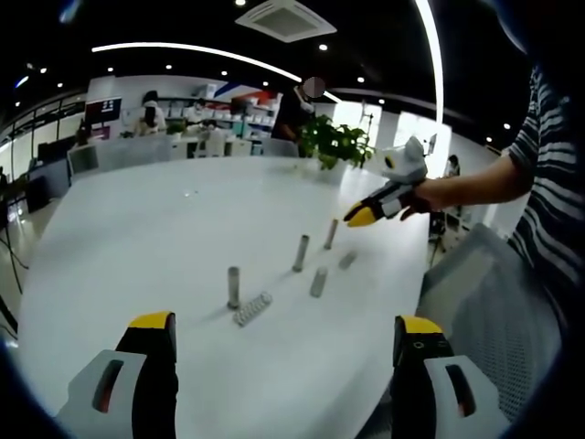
Q1. What's the distance to the leafy plant near (334, 141) from the camera position?
A1. 83.4 cm

Q2. What is the depth value of the spot at (286, 153)?
A2. 148.3 cm

Q3. Which lies at a shorter distance from the camera: the spot at (381, 112) or the spot at (346, 267)?
A3. the spot at (346, 267)

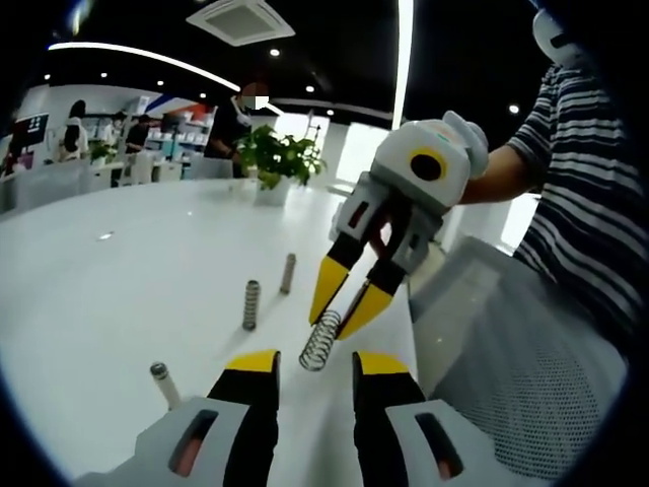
Q4. What's the distance to the spring near (320, 340) from the camera position?
A4. 14.5 cm

Q5. What is the depth value of the spot at (225, 250)?
A5. 37.6 cm

Q6. Which lies at a shorter distance from the camera: the spot at (314, 378) or the spot at (390, 125)?
A6. the spot at (314, 378)

